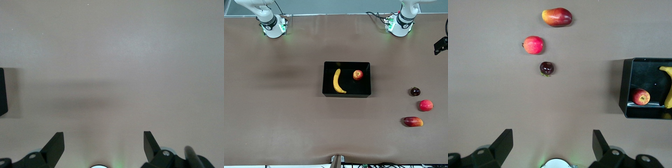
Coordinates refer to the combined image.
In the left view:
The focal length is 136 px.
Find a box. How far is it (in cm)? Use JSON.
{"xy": [2, 92], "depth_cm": 63.7}
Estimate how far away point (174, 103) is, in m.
0.646
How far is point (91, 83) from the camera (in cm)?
64.2
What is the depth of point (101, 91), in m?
0.647
